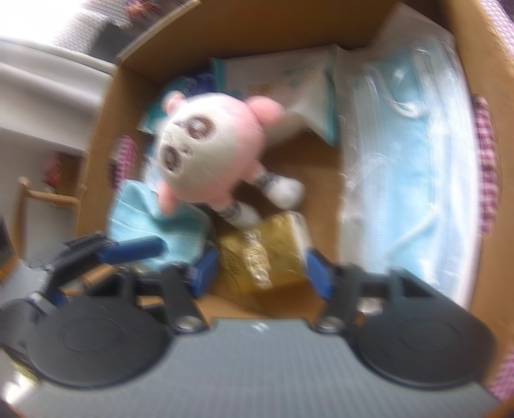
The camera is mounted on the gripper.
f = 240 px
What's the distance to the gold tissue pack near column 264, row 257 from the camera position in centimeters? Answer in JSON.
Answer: {"answer_cm": 16.2}
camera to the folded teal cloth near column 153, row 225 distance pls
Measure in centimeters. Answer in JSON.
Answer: {"answer_cm": 26.4}
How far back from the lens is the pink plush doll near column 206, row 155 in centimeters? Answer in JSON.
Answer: {"answer_cm": 16.5}
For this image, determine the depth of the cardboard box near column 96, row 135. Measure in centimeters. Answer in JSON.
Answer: {"answer_cm": 25.1}
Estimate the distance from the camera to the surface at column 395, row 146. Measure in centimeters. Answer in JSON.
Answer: {"answer_cm": 14.3}
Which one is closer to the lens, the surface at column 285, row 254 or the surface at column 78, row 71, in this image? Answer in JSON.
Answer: {"answer": "surface at column 285, row 254"}
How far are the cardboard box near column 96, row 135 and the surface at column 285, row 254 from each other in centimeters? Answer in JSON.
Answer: {"answer_cm": 27.5}
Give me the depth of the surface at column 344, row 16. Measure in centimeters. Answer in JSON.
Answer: {"answer_cm": 15.9}
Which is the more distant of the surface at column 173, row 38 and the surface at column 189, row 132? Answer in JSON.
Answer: {"answer": "surface at column 173, row 38"}
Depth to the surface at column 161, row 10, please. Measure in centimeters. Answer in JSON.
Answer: {"answer_cm": 139.9}
